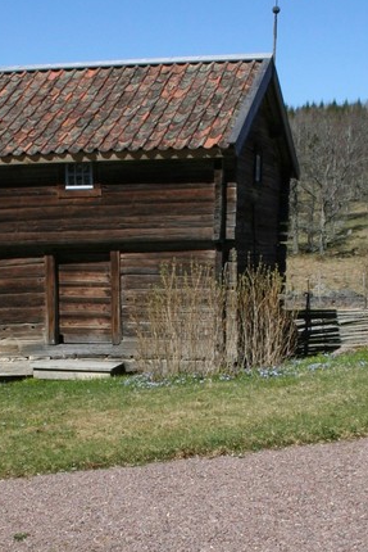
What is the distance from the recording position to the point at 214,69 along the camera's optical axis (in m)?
18.5

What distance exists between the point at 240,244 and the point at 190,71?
3.61 meters

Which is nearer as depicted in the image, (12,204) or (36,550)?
(36,550)

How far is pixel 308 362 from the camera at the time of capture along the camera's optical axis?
54.9ft

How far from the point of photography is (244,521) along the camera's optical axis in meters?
7.73

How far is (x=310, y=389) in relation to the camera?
13.5 metres

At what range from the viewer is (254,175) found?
18602 millimetres

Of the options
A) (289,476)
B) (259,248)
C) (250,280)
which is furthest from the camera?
(259,248)

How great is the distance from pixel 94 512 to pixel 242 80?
11.5m

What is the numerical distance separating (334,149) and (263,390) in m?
44.0

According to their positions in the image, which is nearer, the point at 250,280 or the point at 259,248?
the point at 250,280

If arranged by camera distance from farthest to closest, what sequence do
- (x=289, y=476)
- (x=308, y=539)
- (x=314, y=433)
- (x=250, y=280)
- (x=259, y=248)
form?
(x=259, y=248)
(x=250, y=280)
(x=314, y=433)
(x=289, y=476)
(x=308, y=539)

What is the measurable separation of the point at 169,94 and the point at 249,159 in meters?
1.92

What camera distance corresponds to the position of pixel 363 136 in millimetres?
61901

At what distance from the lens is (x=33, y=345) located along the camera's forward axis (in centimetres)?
1752

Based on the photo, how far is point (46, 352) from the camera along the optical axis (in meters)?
17.4

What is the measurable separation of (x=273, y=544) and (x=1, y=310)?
1149 centimetres

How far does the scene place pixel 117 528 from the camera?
7731 mm

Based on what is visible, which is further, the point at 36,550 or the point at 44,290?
the point at 44,290

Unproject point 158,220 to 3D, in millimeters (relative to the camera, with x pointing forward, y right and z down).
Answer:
(16853, -462, -974)

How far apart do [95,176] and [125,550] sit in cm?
1076

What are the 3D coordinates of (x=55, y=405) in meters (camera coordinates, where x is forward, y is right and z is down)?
(13.79, -1.92, 1.93)

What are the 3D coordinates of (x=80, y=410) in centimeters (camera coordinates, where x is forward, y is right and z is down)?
(1312, -148, 190)
